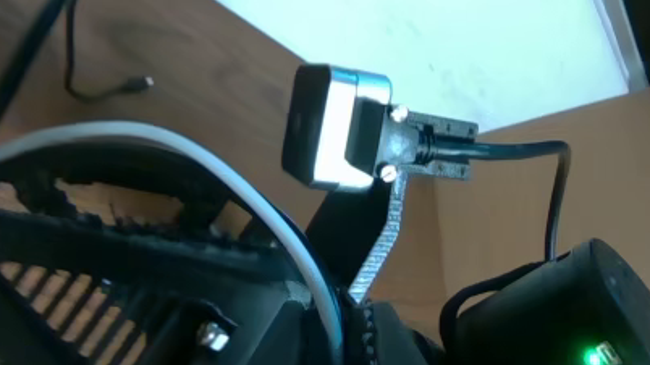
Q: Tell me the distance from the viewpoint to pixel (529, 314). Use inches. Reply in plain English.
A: The distance between the lens and pixel (529, 314) is 6.8 in.
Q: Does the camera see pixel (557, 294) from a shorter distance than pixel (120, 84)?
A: yes
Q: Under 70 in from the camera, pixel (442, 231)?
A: yes
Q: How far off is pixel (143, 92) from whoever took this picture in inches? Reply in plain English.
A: The range from the camera to pixel (143, 92) is 19.0 in.
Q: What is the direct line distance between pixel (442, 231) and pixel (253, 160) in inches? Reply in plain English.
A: The distance separating pixel (442, 231) and pixel (253, 160) is roughly 19.6 in.
